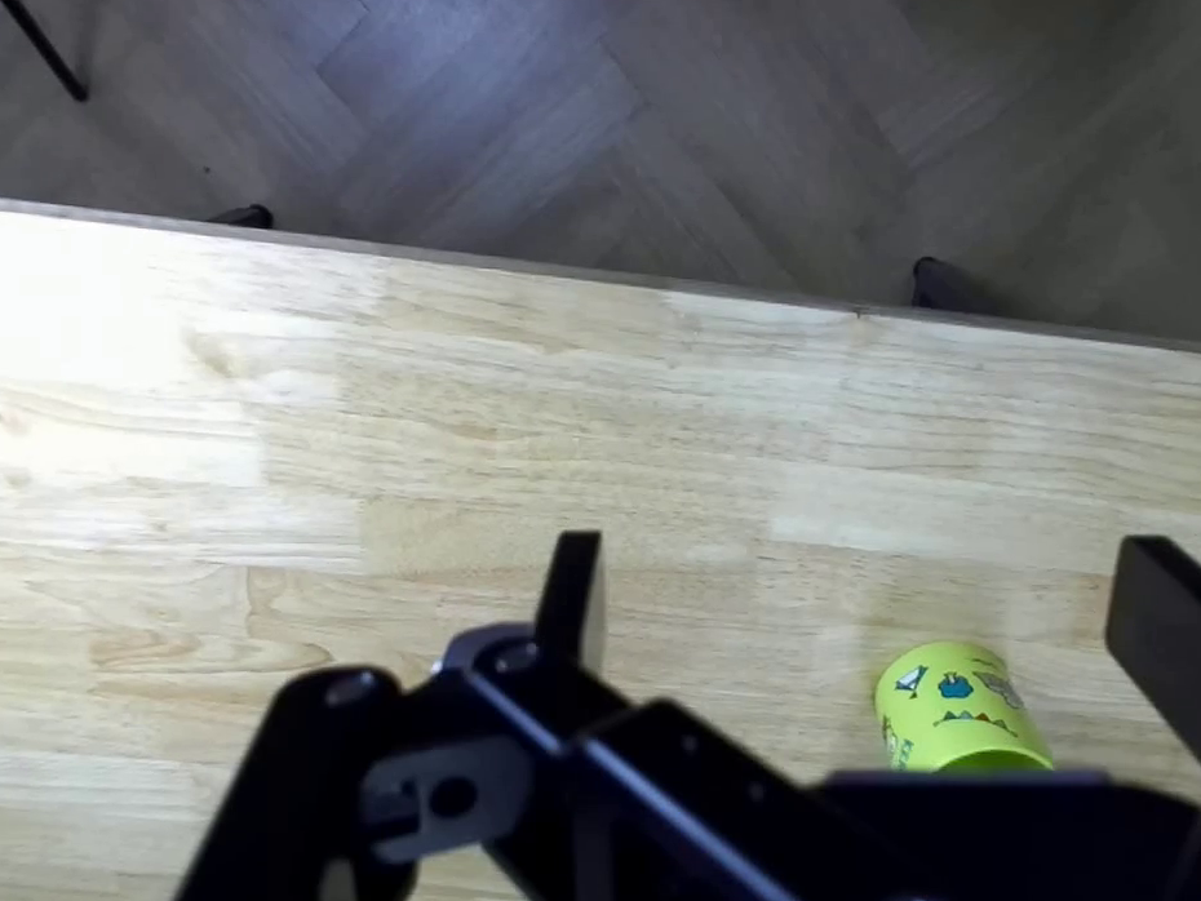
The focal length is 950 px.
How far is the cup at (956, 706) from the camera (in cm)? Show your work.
Physical span: about 8.5 cm
Endpoints: (876, 706), (1023, 706)
Apparent span = 1023 - 876 = 147 px
Distance from the camera = focal length * physical span / apparent span = 950 * 8.5 / 147 = 54.9 cm
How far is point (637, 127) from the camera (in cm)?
135.5
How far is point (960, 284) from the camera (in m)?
1.371
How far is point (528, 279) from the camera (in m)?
0.482
